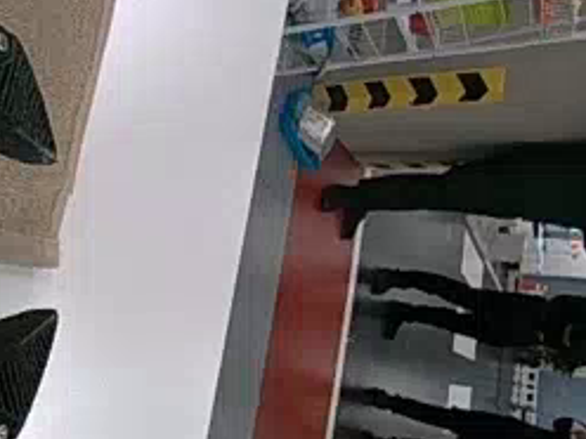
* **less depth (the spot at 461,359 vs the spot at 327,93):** the spot at 327,93
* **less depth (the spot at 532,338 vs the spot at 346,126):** the spot at 346,126
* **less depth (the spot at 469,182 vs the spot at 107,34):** the spot at 107,34
